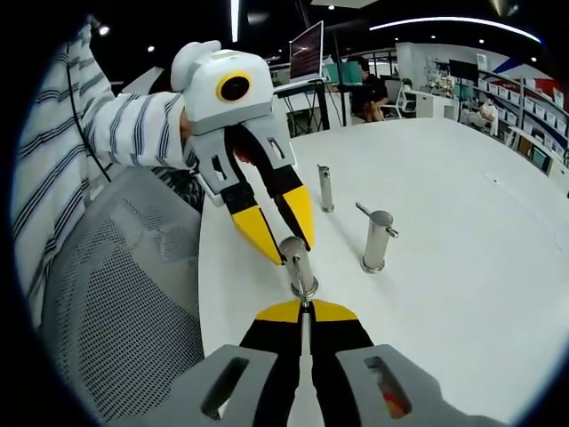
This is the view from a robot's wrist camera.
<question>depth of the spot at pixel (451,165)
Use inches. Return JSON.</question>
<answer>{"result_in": 12.3}</answer>
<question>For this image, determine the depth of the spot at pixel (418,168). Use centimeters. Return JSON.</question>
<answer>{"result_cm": 31.5}</answer>
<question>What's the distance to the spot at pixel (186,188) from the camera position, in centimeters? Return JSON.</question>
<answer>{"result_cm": 71.1}</answer>
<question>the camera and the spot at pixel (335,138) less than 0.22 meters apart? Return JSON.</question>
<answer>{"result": false}</answer>
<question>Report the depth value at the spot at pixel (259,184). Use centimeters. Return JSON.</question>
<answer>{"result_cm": 35.9}</answer>
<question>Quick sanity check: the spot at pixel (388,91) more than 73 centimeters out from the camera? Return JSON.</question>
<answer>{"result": true}</answer>
